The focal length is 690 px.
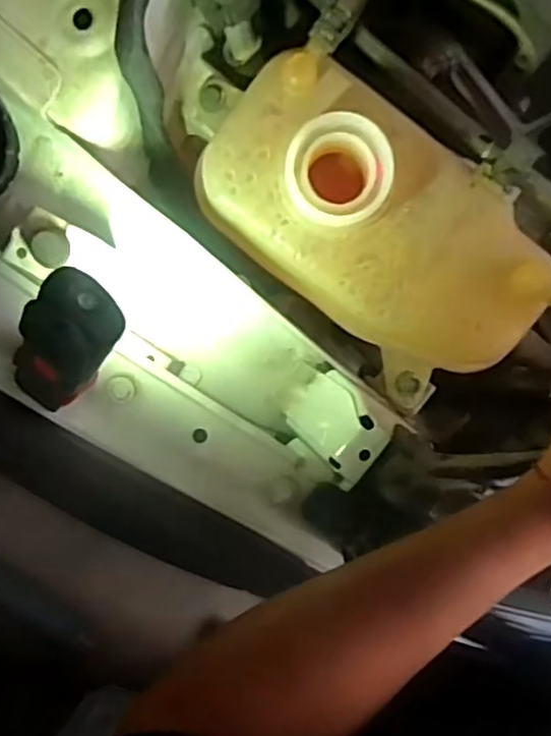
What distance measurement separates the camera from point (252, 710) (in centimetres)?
32.5

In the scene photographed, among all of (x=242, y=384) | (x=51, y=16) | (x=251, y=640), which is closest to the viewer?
(x=251, y=640)

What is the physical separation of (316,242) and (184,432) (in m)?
0.145

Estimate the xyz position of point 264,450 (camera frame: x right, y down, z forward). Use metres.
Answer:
(-0.007, 0.055, 0.454)

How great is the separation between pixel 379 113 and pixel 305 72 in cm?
5.0

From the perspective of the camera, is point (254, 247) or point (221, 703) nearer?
point (221, 703)

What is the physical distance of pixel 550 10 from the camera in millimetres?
400

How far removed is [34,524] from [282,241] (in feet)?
3.709

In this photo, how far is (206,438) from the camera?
1.473 feet

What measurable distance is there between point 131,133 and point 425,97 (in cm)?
17.8

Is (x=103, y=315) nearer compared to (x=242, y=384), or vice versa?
(x=103, y=315)

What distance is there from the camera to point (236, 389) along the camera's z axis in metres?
0.487

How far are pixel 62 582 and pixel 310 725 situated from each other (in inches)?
45.82

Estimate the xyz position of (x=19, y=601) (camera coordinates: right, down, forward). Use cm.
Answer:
(-50.5, 45.9, 131.9)

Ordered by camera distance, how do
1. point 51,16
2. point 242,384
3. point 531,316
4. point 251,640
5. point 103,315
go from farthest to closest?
point 242,384
point 531,316
point 51,16
point 251,640
point 103,315

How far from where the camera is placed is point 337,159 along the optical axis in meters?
0.462

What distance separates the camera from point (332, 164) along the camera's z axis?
0.459 m

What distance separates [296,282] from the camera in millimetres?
457

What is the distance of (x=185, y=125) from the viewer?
19.35 inches

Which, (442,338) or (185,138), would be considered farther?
(185,138)

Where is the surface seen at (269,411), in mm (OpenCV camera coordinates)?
(-4, 32, 494)

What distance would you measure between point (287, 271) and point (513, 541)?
21.2 centimetres

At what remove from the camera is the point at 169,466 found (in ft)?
1.452
